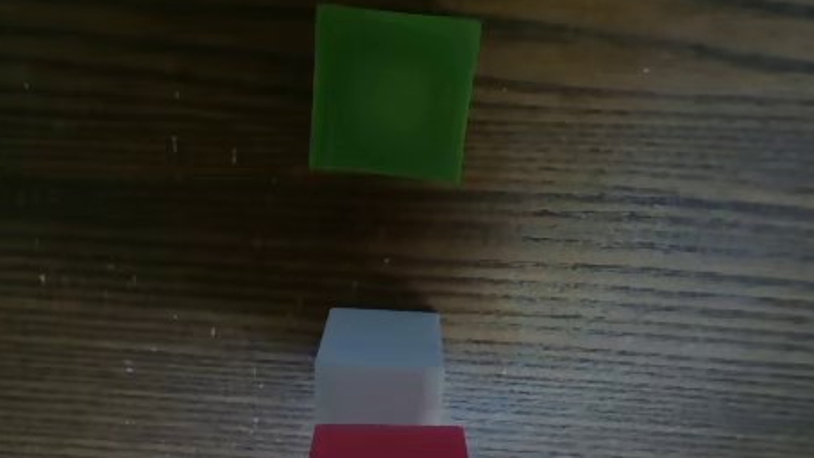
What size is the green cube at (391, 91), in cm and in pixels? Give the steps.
Actual size ≈ 2.5 cm
Opposite edges: (383, 172), (399, 12)
Size in pixels = √((399 - 383)² + (172 - 12)²) = 161 px
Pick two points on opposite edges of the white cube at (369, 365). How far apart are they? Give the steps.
Actual size ≈ 2.6 cm
Opposite edges: (315, 365), (442, 365)
Size in pixels = 442 - 315 = 127 px
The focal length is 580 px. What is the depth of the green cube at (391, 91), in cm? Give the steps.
Depth = focal length × actual size / size in pixels = 580 × 2.5 / 161 = 9.0 cm
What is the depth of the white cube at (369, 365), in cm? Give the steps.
Depth = focal length × actual size / size in pixels = 580 × 2.6 / 127 = 11.9 cm
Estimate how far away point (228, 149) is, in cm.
12.4
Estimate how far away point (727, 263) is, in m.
0.129
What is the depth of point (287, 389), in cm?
14.5
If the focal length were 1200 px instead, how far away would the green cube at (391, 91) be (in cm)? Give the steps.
Depth = focal length × actual size / size in pixels = 1200 × 2.5 / 161 = 18.6 cm
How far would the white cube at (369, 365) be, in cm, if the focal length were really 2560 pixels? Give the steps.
Depth = focal length × actual size / size in pixels = 2560 × 2.6 / 127 = 52.4 cm
